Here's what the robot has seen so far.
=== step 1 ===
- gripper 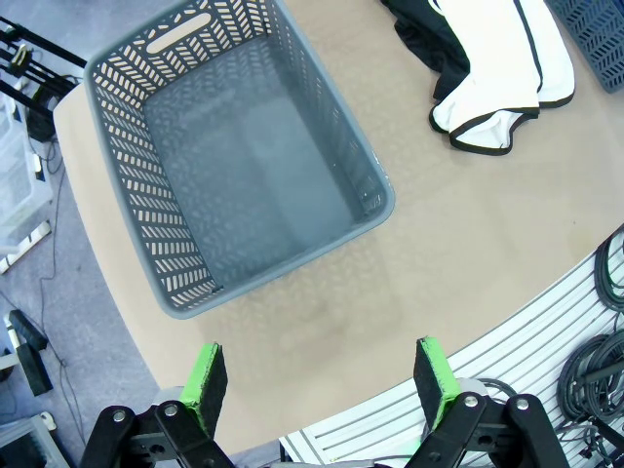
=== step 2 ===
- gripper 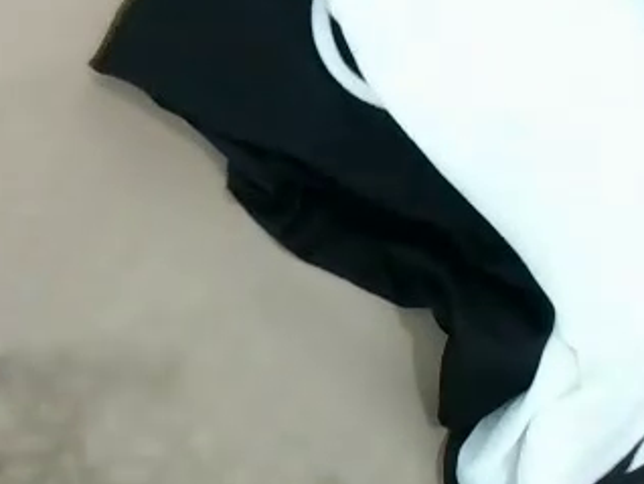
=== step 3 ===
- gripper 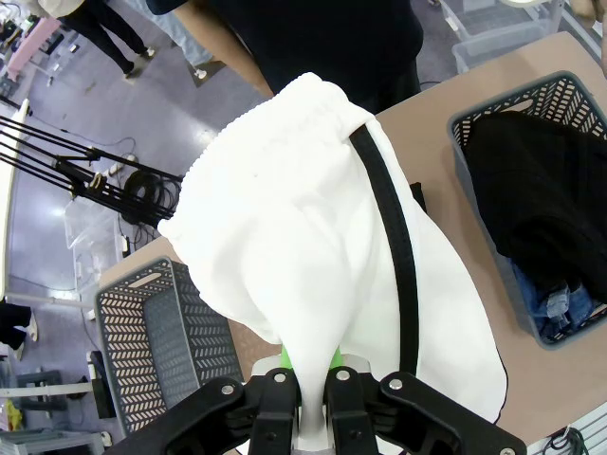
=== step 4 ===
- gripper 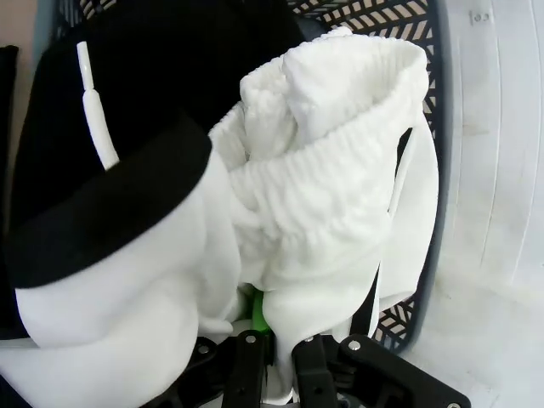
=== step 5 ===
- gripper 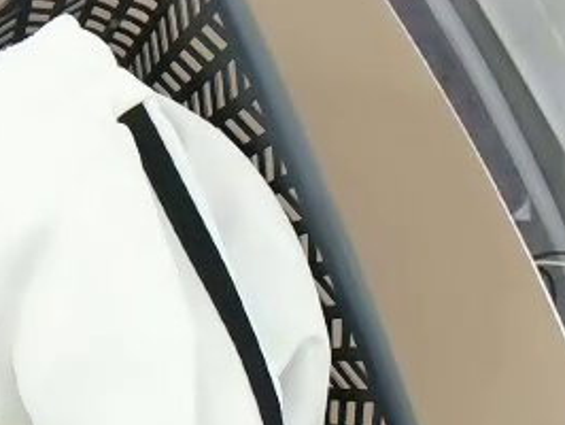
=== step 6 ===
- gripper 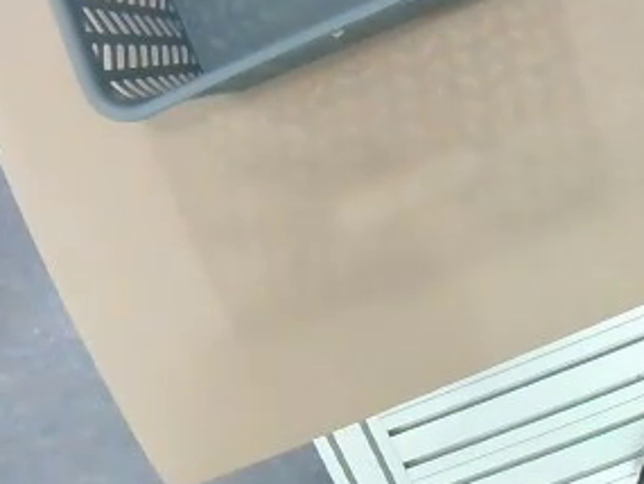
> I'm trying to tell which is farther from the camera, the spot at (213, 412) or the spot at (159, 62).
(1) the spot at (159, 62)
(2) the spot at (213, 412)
2
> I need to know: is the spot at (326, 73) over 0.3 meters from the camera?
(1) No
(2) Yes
2
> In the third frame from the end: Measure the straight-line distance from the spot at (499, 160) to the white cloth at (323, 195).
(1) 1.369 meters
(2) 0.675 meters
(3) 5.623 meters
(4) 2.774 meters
1
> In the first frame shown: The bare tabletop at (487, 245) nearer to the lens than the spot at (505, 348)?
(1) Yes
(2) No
1
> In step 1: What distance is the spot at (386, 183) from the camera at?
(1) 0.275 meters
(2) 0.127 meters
1
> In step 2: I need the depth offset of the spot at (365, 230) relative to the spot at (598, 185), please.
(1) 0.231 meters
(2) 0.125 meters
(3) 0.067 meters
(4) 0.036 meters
4
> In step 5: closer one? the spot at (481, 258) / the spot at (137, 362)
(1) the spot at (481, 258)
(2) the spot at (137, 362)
2
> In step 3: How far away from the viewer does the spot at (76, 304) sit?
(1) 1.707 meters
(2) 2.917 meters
1
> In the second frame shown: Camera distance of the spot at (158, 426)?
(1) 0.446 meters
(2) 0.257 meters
2
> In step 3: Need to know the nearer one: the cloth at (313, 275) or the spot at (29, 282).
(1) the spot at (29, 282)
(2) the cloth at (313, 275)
2
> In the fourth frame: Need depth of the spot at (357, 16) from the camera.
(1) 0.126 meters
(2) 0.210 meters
2
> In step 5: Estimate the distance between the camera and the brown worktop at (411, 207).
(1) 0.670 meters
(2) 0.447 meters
2
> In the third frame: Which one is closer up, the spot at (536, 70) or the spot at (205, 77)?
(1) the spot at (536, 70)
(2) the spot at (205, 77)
1
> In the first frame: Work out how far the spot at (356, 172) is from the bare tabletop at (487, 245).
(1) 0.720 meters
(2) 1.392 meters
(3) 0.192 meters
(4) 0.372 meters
3
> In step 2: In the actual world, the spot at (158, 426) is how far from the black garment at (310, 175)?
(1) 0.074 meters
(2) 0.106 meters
2
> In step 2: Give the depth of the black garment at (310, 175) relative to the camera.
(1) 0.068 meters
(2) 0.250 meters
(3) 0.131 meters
2
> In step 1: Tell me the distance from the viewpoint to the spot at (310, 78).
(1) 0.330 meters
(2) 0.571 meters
1
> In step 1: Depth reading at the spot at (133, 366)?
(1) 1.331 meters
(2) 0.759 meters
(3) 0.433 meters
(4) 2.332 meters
1
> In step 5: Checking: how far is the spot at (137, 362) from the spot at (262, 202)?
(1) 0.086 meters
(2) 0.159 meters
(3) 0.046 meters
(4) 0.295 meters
1
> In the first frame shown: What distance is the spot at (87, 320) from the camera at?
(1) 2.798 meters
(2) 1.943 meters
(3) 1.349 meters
3
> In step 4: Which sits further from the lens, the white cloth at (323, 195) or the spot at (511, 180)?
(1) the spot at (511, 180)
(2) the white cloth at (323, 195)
1
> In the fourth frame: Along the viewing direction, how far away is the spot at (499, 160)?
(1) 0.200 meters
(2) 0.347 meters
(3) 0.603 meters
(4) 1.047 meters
4
